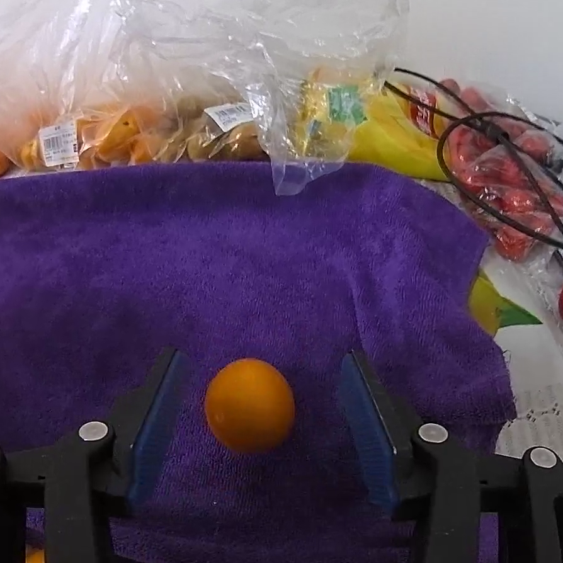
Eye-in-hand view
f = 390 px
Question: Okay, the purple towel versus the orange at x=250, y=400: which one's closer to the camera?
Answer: The orange

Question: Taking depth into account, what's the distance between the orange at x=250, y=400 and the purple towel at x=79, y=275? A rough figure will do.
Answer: Approx. 6 inches

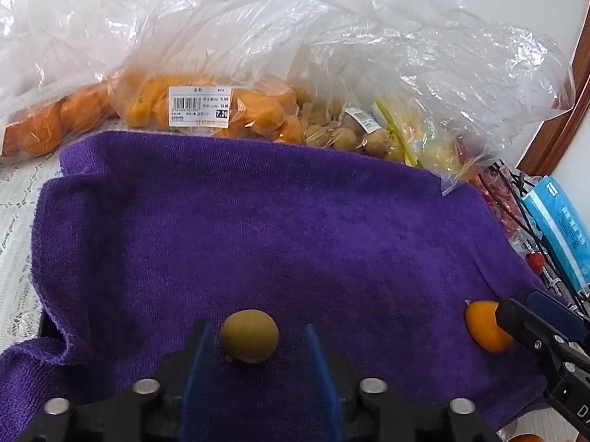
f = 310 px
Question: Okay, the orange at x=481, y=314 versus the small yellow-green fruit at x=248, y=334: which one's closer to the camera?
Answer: The small yellow-green fruit

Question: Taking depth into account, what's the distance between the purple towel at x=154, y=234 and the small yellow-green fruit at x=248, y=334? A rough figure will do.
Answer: Approx. 3 inches

